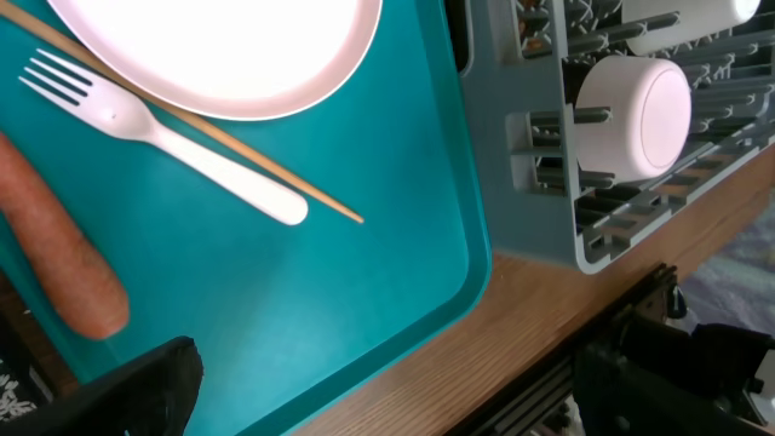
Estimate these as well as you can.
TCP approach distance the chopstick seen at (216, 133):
163 millimeters
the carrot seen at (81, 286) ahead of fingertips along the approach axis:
91 millimeters
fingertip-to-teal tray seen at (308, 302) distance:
206 millimeters
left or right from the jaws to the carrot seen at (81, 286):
left
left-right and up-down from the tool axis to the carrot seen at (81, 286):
155 millimeters to the left and 45 millimeters down
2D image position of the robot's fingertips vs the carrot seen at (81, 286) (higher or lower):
lower
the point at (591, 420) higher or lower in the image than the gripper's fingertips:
lower
